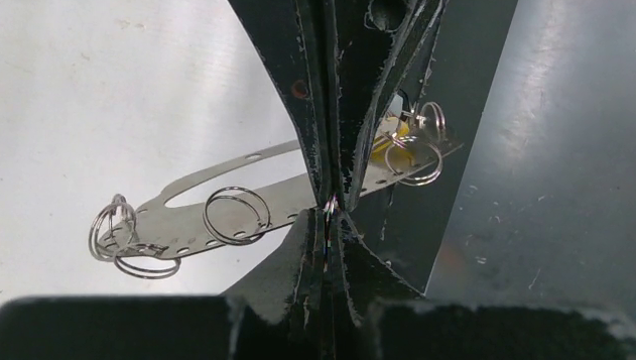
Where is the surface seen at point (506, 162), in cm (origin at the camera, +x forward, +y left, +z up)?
(43.2, -18.9, 1.7)

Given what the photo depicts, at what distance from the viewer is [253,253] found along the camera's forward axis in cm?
42.4

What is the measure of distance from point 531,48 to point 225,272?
0.363m

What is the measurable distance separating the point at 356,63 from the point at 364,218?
0.342m

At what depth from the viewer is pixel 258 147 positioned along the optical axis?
0.398 meters

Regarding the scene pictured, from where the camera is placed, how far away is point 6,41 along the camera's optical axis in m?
0.353

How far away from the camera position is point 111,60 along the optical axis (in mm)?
365

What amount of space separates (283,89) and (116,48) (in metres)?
0.312

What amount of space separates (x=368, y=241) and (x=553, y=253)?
0.685 feet

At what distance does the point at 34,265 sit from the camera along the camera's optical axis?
40.3cm

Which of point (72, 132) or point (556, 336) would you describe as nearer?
point (556, 336)

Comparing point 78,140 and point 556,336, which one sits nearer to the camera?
point 556,336

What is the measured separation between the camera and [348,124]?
0.110m

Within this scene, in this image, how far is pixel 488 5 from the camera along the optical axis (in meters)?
0.388

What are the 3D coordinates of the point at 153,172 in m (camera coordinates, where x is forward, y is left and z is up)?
(0.393, 0.145, 0.007)

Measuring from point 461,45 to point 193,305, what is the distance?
41.0 cm

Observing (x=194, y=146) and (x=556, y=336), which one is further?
(x=194, y=146)

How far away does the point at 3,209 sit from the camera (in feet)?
1.270

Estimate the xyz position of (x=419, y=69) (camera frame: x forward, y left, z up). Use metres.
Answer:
(0.396, -0.094, 0.102)

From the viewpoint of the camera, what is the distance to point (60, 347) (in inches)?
1.27

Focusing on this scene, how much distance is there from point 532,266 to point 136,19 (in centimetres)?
45.6

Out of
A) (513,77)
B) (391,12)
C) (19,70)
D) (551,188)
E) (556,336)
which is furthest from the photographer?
(551,188)

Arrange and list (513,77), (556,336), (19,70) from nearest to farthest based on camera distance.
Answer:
(556,336), (19,70), (513,77)
